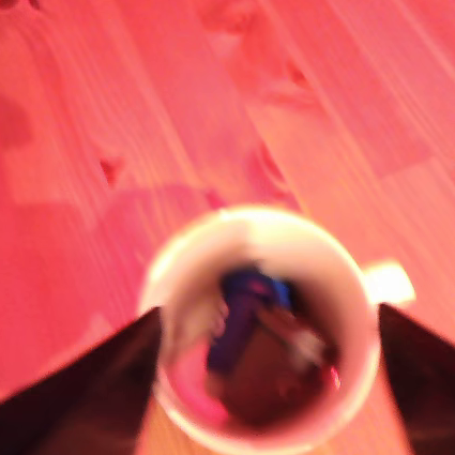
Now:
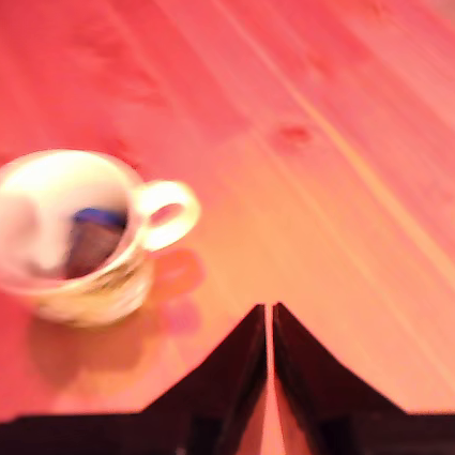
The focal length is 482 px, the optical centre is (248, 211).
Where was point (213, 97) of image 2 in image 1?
[382, 111]
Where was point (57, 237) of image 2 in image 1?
[215, 303]
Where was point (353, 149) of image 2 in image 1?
out of view
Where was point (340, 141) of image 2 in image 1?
out of view
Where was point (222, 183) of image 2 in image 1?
[399, 232]
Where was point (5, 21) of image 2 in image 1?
out of view
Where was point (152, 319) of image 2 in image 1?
hidden
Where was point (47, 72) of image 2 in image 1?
[175, 55]
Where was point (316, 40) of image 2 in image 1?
out of view
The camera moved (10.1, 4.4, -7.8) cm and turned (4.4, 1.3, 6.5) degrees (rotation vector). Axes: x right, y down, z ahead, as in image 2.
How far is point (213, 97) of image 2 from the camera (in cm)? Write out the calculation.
Same point in image 1: (382, 111)
Lens distortion: small
Without the rotation = (382, 111) rotated by (-4.4, -1.3, -6.5) degrees = (359, 136)
Disparity in x = 359 - 213 = 146 px
Pixels from centre = 359 - 248 = 111 px
Depth = (focal length · move right - pixels from centre · move ahead) / disparity = (482 · 10.1 - 111 · (-7.8)) / 146 = (4868.2 - (-865.8)) / 146 = 5734 / 146 = 39.3 cm
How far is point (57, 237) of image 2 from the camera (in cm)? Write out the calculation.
Same point in image 1: (215, 303)
Lens distortion: small
Without the rotation = (215, 303) rotated by (-4.4, -1.3, -6.5) degrees = (216, 346)
Disparity in x = 216 - 57 = 159 px
Pixels from centre = 216 - 248 = -32 px
Depth = (focal length · move right - pixels from centre · move ahead) / disparity = (482 · 10.1 - (-32) · (-7.8)) / 159 = (4868.2 - 249.6) / 159 = 4618.6 / 159 = 29.0 cm
